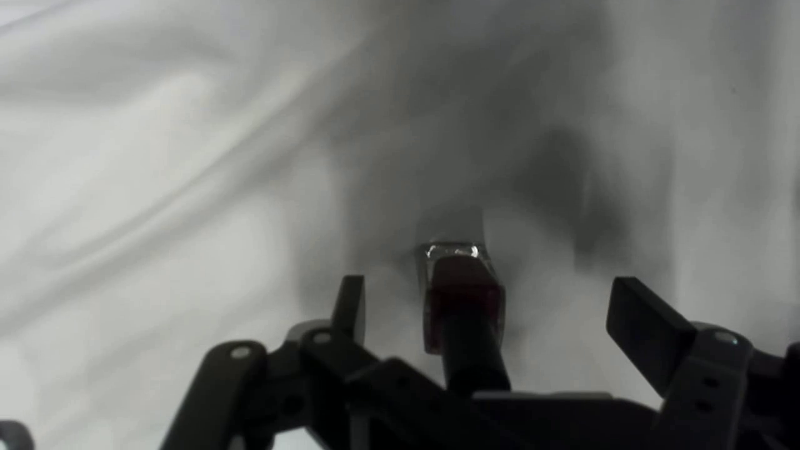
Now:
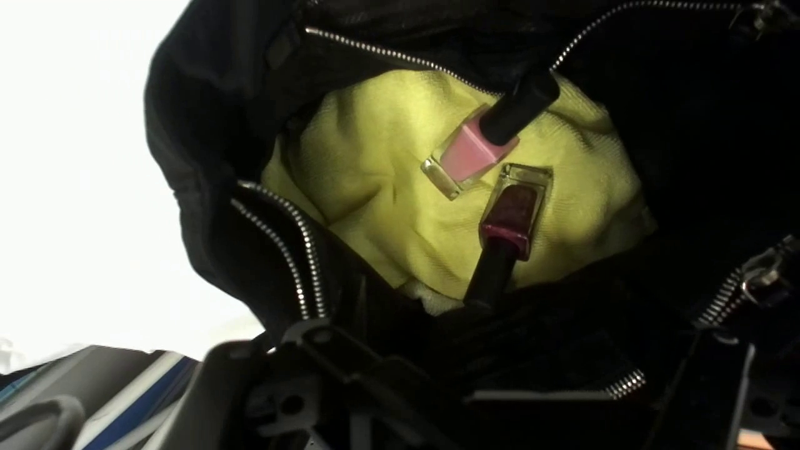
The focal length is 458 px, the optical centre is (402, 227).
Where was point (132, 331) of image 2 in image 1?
out of view
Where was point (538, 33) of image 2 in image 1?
out of view
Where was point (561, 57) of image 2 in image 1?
out of view
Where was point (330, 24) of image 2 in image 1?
out of view
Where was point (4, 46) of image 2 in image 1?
out of view
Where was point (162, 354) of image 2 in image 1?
out of view
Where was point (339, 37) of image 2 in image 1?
out of view
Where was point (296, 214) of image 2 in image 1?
out of view
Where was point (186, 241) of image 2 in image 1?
out of view
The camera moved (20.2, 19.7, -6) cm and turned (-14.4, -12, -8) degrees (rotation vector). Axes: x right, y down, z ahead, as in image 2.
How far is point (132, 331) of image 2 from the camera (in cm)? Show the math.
Match in image 1: out of view, so can't triangulate
Estimated depth ≈ 47.8 cm
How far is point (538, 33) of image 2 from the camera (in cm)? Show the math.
Match in image 1: out of view, so can't triangulate
Estimated depth ≈ 20.8 cm
